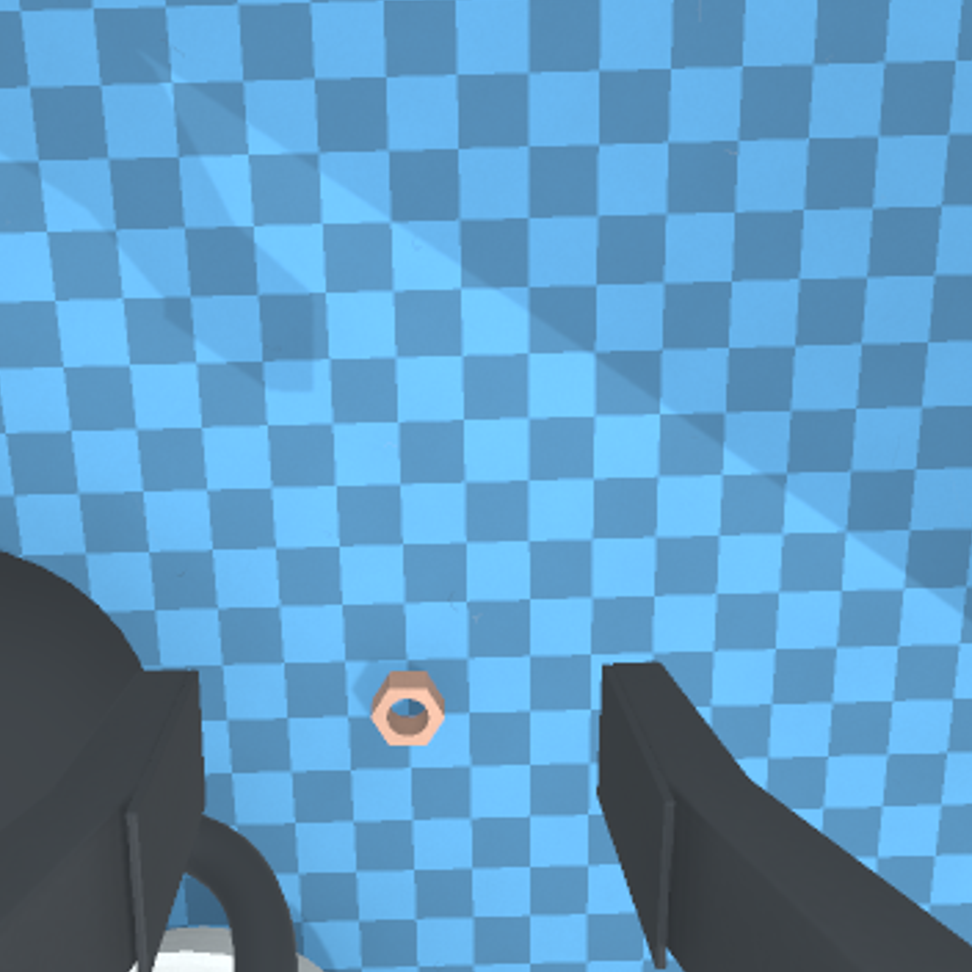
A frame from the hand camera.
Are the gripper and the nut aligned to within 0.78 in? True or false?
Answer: False
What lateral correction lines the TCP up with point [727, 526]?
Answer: Right by 2.5 in
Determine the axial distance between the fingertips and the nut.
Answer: 2.9 in
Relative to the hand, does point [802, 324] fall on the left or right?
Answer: Right
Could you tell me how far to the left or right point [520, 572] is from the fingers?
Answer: Right by 0.9 in
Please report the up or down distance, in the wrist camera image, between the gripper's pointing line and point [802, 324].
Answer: Up by 1.5 in
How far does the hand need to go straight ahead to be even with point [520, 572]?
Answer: 3.0 in
